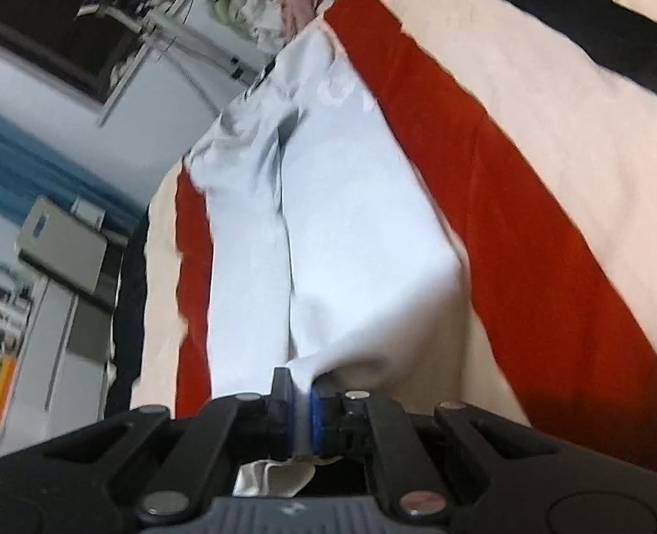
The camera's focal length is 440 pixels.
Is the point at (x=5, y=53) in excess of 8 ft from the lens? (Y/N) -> N
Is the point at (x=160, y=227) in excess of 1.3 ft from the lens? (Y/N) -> Y
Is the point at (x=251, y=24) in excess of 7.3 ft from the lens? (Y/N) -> N
